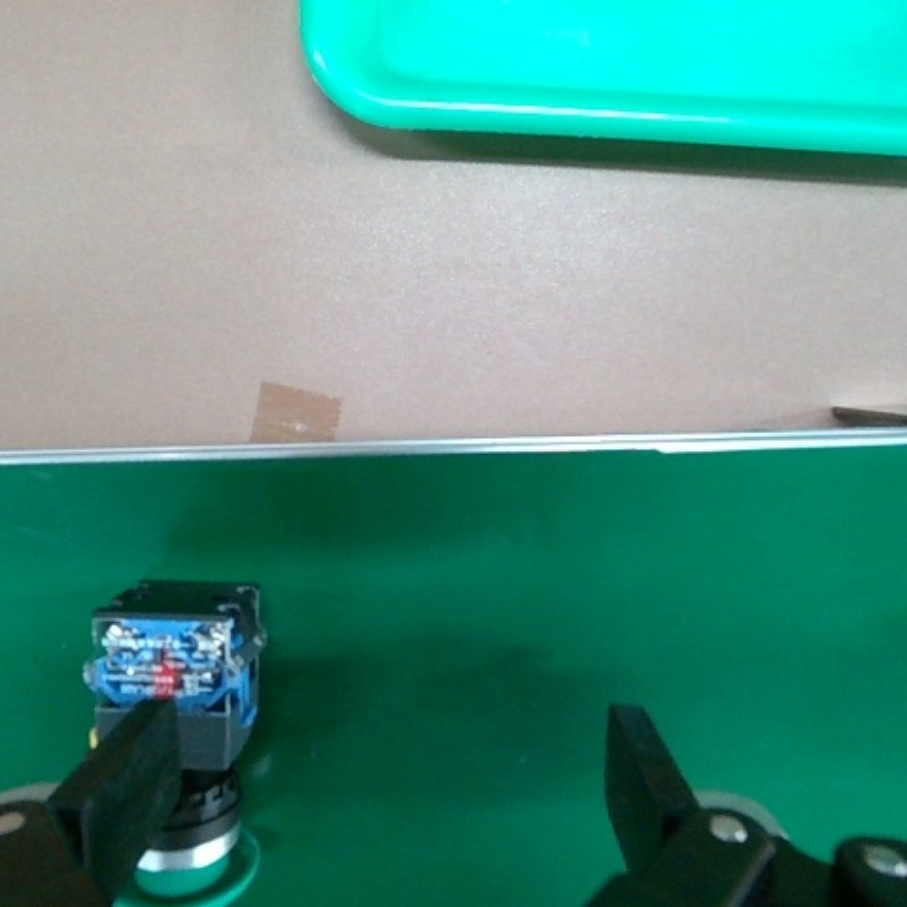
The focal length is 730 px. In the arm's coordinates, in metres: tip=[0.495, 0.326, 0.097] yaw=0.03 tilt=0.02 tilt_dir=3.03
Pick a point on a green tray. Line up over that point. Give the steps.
Green tray: pixel (881, 76)
Spot straight below the gripper: (407, 664)
Error right in the picture: about 0.156 m
Error up in the picture: about 0.173 m
Picture right, in the arm's axes = (cos(yaw), sin(yaw)) = (cos(0.03), sin(0.03)) = (1.000, 0.030)
Picture up, in the arm's axes = (-sin(yaw), cos(yaw)) = (-0.030, 1.000)
Move = error right * picture right + error up * picture up = 0.156 * (1.000, 0.030) + 0.173 * (-0.030, 1.000) = (0.151, 0.178) m
New position = tip + move = (0.495, 0.326) + (0.151, 0.178) = (0.646, 0.504) m
Length of the move = sqrt(0.151^2 + 0.178^2) = 0.233 m
Lined up to begin with (within 0.02 m)? 0.233 >= 0.02, so no
